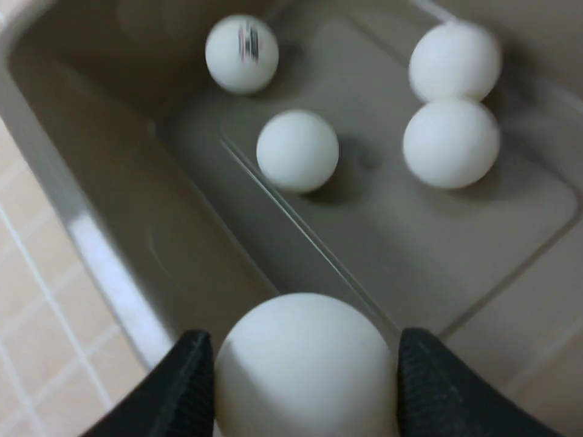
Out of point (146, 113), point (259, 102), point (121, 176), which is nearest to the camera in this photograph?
point (121, 176)

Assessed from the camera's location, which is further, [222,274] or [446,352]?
[222,274]

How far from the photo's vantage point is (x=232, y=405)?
10.0cm

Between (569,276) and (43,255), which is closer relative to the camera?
(569,276)

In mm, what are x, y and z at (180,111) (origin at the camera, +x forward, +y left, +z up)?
(320, 65, 62)

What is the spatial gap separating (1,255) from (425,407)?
0.989 feet

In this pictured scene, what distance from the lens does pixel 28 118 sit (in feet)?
0.760

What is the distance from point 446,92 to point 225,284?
125 mm

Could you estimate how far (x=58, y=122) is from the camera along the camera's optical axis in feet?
0.792

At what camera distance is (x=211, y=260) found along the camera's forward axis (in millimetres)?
238

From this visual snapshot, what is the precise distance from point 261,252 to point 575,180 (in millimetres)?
143

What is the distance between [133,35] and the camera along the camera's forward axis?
0.988ft

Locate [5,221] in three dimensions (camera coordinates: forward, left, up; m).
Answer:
(0.335, 0.174, -0.002)

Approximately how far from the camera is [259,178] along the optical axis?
286mm

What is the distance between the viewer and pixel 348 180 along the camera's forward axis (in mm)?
270

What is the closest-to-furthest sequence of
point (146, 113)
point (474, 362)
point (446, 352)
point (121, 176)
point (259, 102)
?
point (446, 352), point (474, 362), point (121, 176), point (259, 102), point (146, 113)

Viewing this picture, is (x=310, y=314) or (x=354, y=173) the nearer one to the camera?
(x=310, y=314)

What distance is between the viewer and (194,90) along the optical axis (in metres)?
0.323

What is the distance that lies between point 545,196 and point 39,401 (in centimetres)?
26.2

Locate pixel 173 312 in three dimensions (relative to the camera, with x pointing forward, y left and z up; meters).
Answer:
(0.181, 0.039, -0.031)

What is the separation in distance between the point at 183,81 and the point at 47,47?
0.077m

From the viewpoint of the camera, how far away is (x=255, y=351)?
4.05 inches

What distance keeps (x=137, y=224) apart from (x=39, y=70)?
0.358ft
